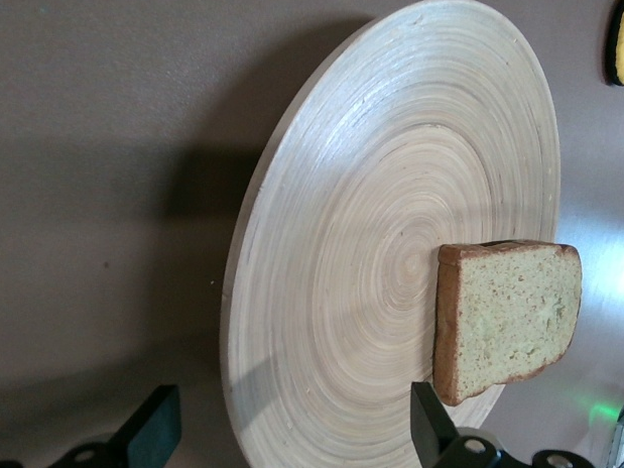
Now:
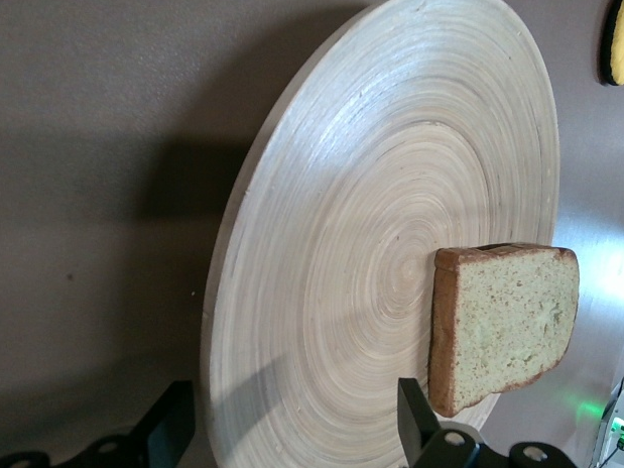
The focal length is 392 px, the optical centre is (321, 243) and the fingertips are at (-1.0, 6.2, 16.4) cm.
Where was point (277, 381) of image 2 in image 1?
[288, 363]
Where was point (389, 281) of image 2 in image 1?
[394, 275]
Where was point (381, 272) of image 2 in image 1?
[386, 266]
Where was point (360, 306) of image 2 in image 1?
[366, 297]
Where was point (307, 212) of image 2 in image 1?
[315, 208]
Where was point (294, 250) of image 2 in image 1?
[304, 243]
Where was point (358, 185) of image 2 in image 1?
[363, 183]
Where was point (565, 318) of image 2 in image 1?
[567, 313]
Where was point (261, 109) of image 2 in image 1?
[272, 116]
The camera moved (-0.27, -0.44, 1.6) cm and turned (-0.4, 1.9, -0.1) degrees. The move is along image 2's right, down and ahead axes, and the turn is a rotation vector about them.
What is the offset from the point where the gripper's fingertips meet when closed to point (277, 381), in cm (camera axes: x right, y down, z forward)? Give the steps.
In image 1: (288, 363)
Lens distortion: small
Without the rotation = (288, 363) rotated by (0.4, -1.9, 0.1) degrees = (275, 360)
Parallax in y = 360 − 381 = -21 px
Pixels from centre = 360 − 243 = 117 px
Depth = (focal length × move down − pixels from centre × move ahead) / parallax = (392 × (-0.44) − 117 × 1.6) / (-21) = (-172.48 − 187.2) / (-21) = -359.68 / (-21) = 17.1 cm
Right of the camera = (x − centre x) × depth / focal length = (277 − 321) × 17.1 / 392 = -1.9 cm
Down from the camera = (y − centre y) × depth / focal length = (381 − 243) × 17.1 / 392 = 6.0 cm
From the fingertips = (right, down, depth) − fingertips = (-1.9, 6.0, 17.1) − (-1.0, 6.2, 16.4) = (-0.9, -0.2, 0.7) cm
Between the fingers? maybe
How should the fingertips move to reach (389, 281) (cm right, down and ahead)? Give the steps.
In image 1: (394, 275)
Lens distortion: small
Without the rotation = (394, 275) rotated by (0.4, -1.9, 0.1) degrees = (381, 272)
Parallax in y = 272 − 281 = -9 px, too small to triangulate
Depth by eye ≈ 23.3 cm
Right of the camera = (x − centre x) × depth / focal length = (389 − 321) × 23.3 / 392 = 4.0 cm
Down from the camera = (y − centre y) × depth / focal length = (281 − 243) × 23.3 / 392 = 2.3 cm
From the fingertips = (right, down, depth) − fingertips = (4.0, 2.3, 23.3) − (-1.0, 6.2, 16.4) = (5.0, -3.9, 6.9) cm
Between the fingers? no
